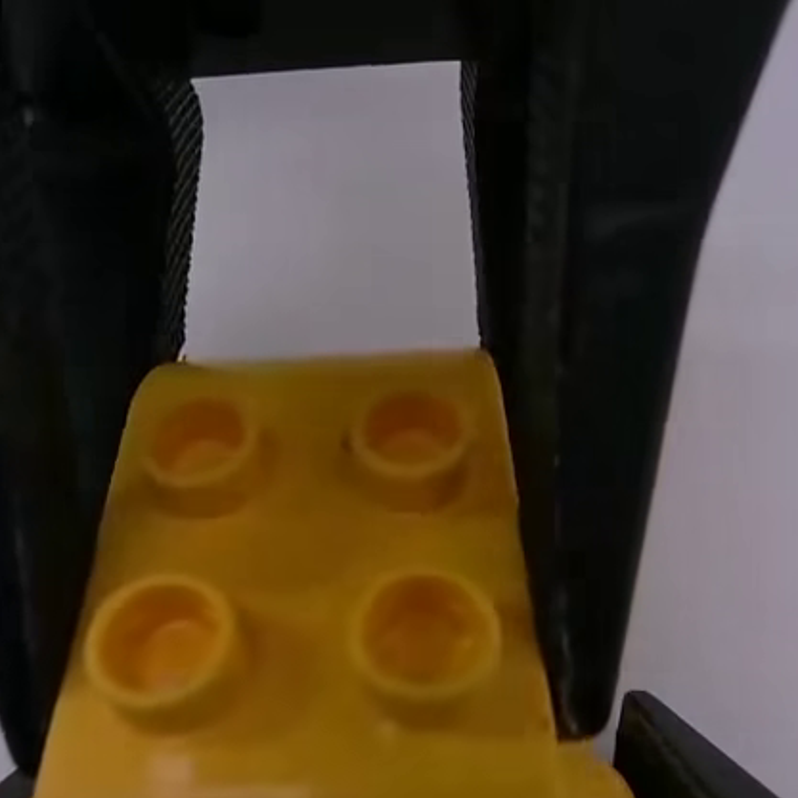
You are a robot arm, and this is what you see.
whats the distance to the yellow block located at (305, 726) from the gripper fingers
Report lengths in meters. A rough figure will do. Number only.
0.05
